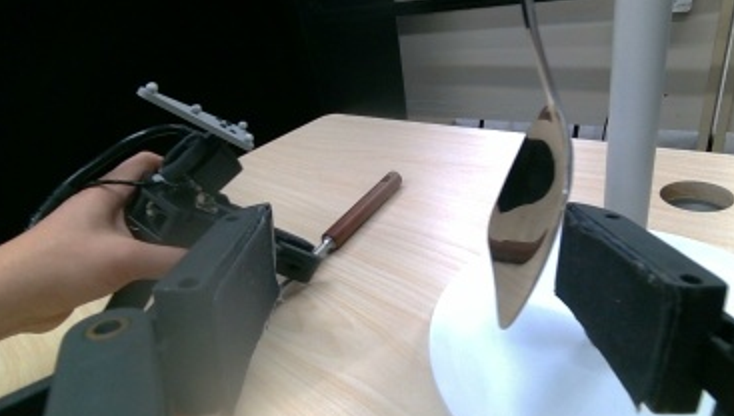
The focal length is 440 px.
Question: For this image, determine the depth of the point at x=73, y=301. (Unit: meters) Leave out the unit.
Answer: 0.240

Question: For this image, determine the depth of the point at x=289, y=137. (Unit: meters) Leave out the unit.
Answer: 0.690

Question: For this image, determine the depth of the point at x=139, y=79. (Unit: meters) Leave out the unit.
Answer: 1.238

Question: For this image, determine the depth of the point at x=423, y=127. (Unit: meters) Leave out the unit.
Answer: 0.600

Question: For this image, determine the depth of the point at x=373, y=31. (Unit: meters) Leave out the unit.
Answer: 1.332

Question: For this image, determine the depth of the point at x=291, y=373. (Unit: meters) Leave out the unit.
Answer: 0.277

